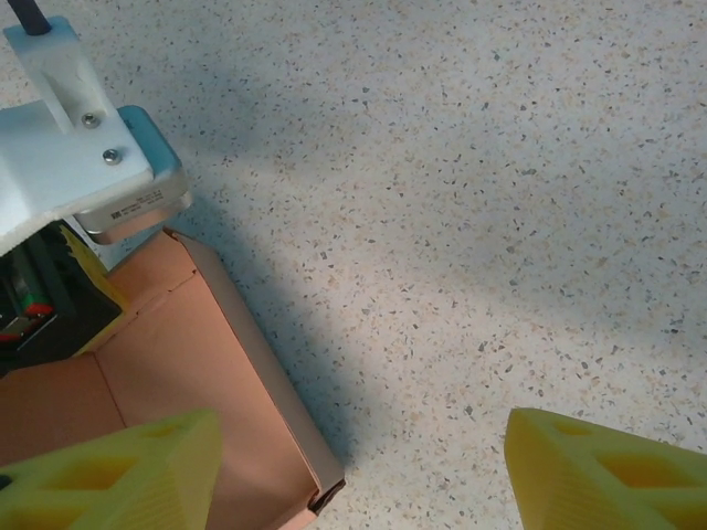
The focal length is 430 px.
1. If the hand keeps moving straight where it points, how far until the fingertips are level with the box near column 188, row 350? A rough figure will do.
134 mm
2. what sideways move puts the gripper in line with the box? A rough figure will do.
98 mm to the left
